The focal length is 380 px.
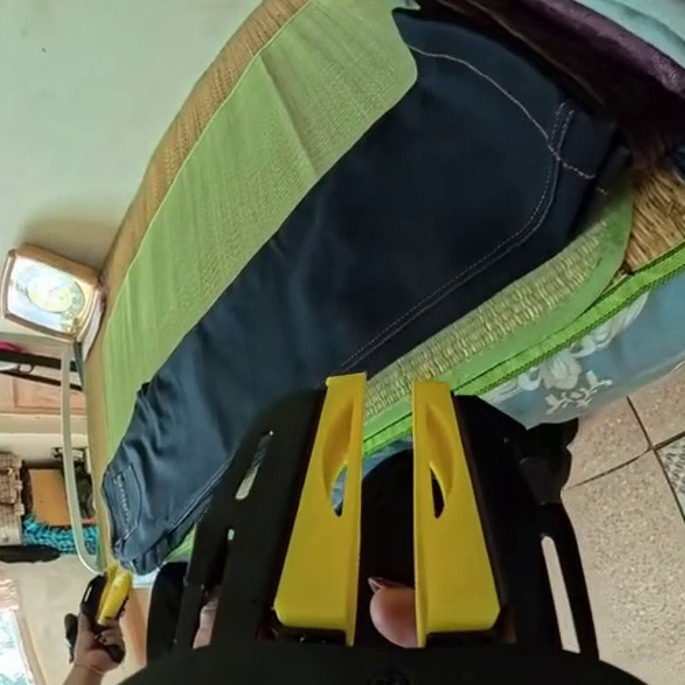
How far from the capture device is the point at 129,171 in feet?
3.160

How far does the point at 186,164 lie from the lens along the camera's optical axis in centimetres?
75.1

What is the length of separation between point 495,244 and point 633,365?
0.424ft

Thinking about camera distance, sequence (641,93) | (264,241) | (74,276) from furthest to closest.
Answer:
(74,276)
(264,241)
(641,93)

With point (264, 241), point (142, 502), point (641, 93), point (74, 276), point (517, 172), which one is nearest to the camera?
point (641, 93)

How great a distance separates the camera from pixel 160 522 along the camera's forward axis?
1.994ft

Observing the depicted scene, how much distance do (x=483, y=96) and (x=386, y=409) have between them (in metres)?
0.247

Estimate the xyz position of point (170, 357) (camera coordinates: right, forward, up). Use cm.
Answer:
(-28.9, 61.7, -1.9)

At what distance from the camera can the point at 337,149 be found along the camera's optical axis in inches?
15.92

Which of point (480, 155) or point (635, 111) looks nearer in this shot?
point (635, 111)

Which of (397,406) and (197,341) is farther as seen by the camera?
(197,341)

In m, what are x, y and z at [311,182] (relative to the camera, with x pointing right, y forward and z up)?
(-0.039, 0.424, 0.182)

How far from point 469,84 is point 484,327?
0.183 meters

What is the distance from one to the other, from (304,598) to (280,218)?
1.459ft

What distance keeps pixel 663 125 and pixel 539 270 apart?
11.9 cm

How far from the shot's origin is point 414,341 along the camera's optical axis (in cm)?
28.7

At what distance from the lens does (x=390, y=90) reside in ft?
1.185

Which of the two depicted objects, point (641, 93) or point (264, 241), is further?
point (264, 241)

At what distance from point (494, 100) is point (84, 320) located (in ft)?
4.732

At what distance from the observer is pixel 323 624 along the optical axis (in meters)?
0.055

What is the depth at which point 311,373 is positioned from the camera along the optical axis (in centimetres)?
36.5

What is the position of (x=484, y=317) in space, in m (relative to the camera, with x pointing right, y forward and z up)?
(0.096, 0.251, 0.018)

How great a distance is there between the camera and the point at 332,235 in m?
0.364
